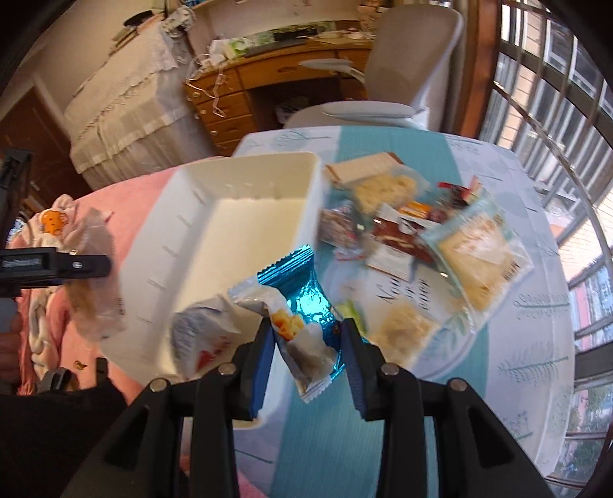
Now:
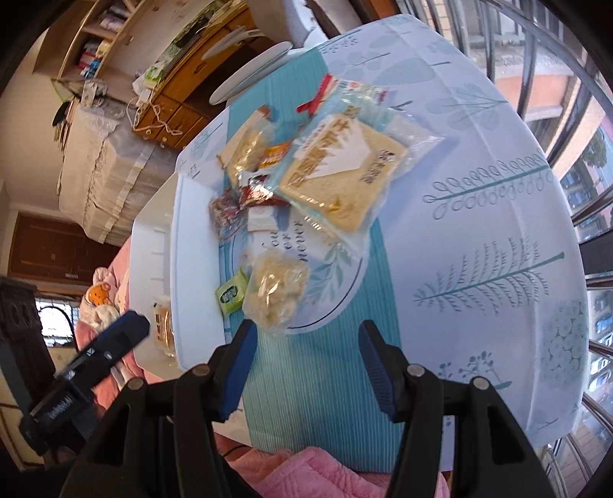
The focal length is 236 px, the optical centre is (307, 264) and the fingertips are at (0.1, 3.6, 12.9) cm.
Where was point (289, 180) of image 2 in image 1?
[452, 246]
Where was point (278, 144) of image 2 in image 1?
[420, 202]
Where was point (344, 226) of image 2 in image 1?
[478, 303]
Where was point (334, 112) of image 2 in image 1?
[488, 212]
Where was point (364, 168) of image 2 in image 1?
[502, 267]
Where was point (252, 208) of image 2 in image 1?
[388, 246]
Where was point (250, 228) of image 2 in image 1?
[371, 263]
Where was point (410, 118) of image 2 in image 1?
[521, 244]
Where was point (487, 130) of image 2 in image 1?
[548, 270]
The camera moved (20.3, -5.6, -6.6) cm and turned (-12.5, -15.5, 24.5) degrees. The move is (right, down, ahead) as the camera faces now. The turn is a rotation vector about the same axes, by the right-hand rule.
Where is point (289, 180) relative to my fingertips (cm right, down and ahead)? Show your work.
In image 1: (452, 246)
Lens distortion: too large to triangulate
Estimated depth ≈ 22.6 cm
Right of the camera ≈ -1.9 cm
Down from the camera ≈ -8.4 cm
From the fingertips = (right, down, depth) − fingertips = (-1.9, -8.4, 22.6) − (0.1, 3.6, 12.9) = (-2.0, -12.0, 9.7) cm
Between the fingers? no
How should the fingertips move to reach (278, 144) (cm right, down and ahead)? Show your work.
In image 1: (420, 202)
Lens distortion: too large to triangulate
Estimated depth ≈ 28.6 cm
Right of the camera ≈ -4.0 cm
Down from the camera ≈ -16.0 cm
From the fingertips = (right, down, depth) − fingertips = (-4.0, -16.0, 28.6) − (0.1, 3.6, 12.9) = (-4.1, -19.6, 15.7) cm
Between the fingers? no
